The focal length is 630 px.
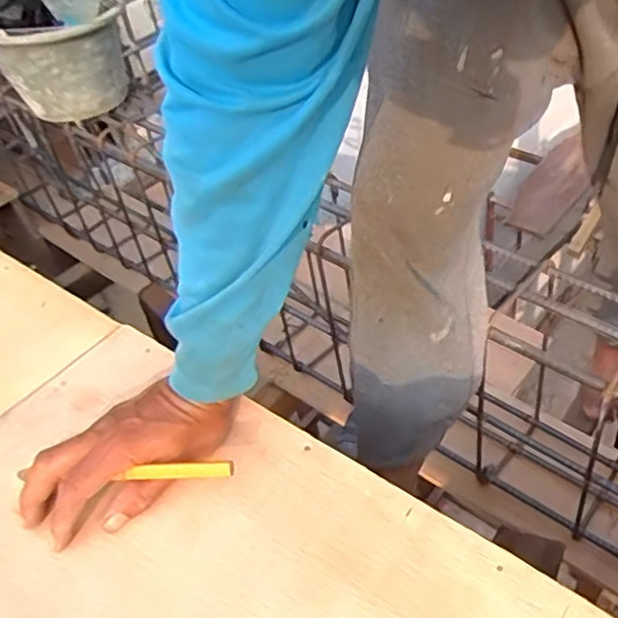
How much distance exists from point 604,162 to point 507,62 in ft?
0.718

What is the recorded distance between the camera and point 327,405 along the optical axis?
44.75 inches

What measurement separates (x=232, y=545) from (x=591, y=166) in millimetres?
531

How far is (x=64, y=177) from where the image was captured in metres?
1.715

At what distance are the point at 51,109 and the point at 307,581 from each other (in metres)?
1.039

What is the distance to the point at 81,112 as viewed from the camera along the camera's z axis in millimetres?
1202

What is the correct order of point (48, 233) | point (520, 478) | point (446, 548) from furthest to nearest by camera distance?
1. point (48, 233)
2. point (520, 478)
3. point (446, 548)

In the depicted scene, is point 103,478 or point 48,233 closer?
point 103,478

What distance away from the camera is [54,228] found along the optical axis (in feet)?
5.429

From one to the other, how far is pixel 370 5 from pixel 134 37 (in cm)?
157.9

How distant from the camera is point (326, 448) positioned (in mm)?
501

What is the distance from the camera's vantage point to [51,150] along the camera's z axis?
1.682 m

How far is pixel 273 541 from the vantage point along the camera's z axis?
45.8 centimetres

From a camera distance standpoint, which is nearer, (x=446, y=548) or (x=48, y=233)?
(x=446, y=548)

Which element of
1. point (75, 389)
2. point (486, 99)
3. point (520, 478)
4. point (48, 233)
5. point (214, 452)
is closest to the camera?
point (486, 99)

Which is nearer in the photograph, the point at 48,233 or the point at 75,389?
the point at 75,389

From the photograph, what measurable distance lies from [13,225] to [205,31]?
4.786ft

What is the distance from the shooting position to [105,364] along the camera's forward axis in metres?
0.615

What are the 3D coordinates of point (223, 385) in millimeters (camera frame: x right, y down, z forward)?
(-61, 58, 504)

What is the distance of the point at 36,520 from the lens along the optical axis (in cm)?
49.9

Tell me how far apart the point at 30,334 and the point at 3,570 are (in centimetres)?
23.9

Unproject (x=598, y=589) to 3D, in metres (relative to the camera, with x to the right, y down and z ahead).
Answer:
(0.387, 0.374, 0.790)

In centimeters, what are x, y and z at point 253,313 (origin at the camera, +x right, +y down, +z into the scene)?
(-3.6, 0.3, 47.4)
